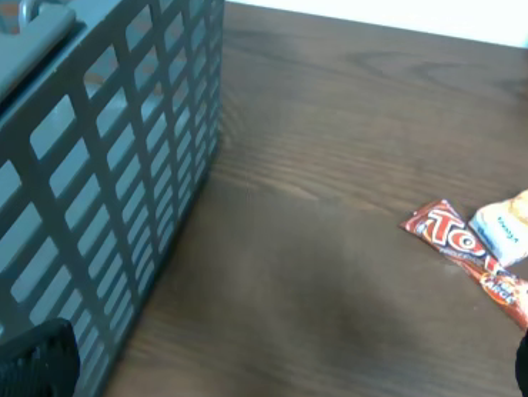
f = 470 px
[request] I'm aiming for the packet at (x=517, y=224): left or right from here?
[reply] right
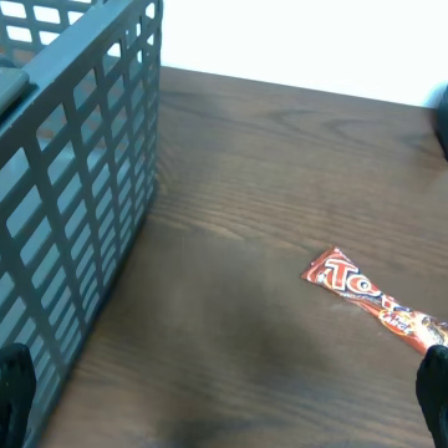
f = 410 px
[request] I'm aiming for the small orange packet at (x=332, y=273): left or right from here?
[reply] right
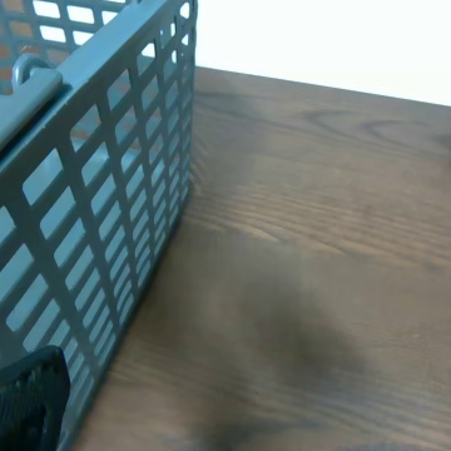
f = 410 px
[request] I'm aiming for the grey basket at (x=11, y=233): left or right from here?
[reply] left
